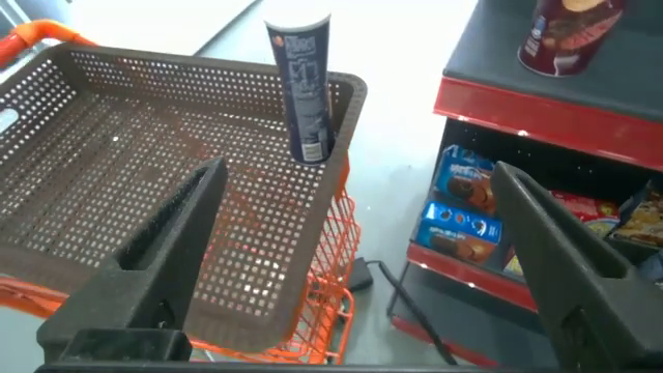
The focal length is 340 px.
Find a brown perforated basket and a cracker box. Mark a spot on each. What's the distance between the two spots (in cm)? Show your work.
Brown perforated basket: pixel (130, 113), depth ≈ 55.8 cm
Cracker box: pixel (461, 233), depth ≈ 59.2 cm
Difference across the image ≈ 59.9 cm
Depth difference = 59.2 − 55.8 = 3.4 cm
Distance = √(difference across the image² + depth difference²) = √(59.9² + 3.4²) = 60.0 cm
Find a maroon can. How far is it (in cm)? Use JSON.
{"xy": [572, 24], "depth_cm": 30.3}
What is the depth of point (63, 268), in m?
0.325
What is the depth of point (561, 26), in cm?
30.7
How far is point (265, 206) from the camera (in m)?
0.439
